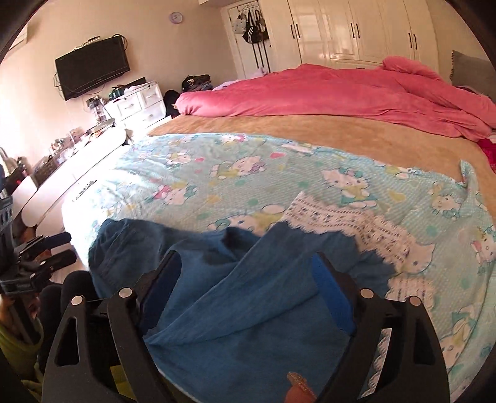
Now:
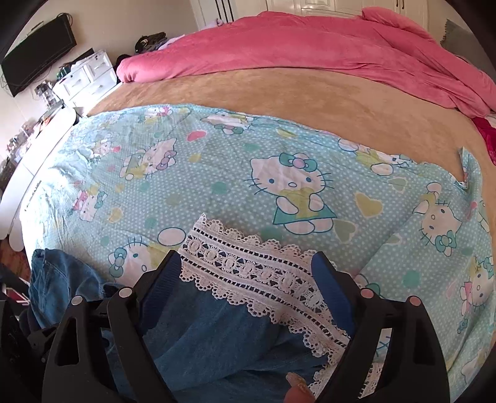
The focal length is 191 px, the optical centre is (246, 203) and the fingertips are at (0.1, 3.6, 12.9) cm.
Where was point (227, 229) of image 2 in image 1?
[316, 202]
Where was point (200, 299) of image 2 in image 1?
[305, 238]
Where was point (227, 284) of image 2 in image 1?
[323, 227]
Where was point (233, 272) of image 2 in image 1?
[325, 222]
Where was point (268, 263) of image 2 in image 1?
[346, 215]
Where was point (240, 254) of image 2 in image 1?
[328, 212]
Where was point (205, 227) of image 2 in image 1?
[303, 198]
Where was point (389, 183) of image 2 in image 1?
[407, 183]
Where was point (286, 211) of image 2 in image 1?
[348, 196]
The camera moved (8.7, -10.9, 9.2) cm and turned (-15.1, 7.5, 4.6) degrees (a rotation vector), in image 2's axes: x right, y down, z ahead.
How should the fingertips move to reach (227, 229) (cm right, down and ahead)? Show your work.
Match in image 1: (316, 202)
Lens distortion: small
With the camera's turn undone = (316, 202) rotated by (15.1, -7.5, -4.6) degrees = (289, 147)
Disparity in y = 147 - 229 = -82 px
Pixels from centre = 147 - 203 = -56 px
Depth = (focal length * move down - pixels from centre * move ahead) / disparity = (191 * (-10.9) - (-56) * 9.2) / (-82) = (-2081.9 - (-515.2)) / (-82) = -1566.7 / (-82) = 19.1 cm
Right of the camera = (x - centre x) * depth / focal length = (227 - 246) * 19.1 / 191 = -1.9 cm
Down from the camera = (y - centre y) * depth / focal length = (229 - 203) * 19.1 / 191 = 2.6 cm
From the fingertips = (right, down, depth) - fingertips = (-1.9, 2.6, 19.1) - (0.1, 3.6, 12.9) = (-2.0, -1.0, 6.2) cm
Between the fingers? no
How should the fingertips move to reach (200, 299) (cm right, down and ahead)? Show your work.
Match in image 1: (305, 238)
Lens distortion: too large to triangulate
Depth by eye: about 15.1 cm
Right of the camera: about -4.1 cm
Down from the camera: about 8.6 cm
From the fingertips = (right, down, depth) - fingertips = (-4.1, 8.6, 15.1) - (0.1, 3.6, 12.9) = (-4.2, 5.0, 2.2) cm
Between the fingers? no
